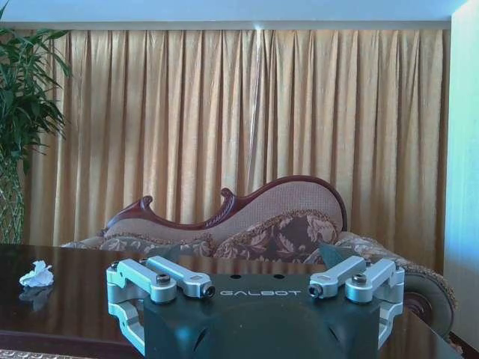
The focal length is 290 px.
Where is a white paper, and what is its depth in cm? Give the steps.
Location: (40, 277)
Edge pixels: (36, 261), (36, 286)
Apparent size = 286 - 261 = 25 px
Real size ≈ 4.9 cm
Depth = focal length · real size / apparent size = 290 · 4.9 / 25 = 56.8 cm
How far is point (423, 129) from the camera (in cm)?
247.2
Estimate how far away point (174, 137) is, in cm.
260.4
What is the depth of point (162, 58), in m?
2.627
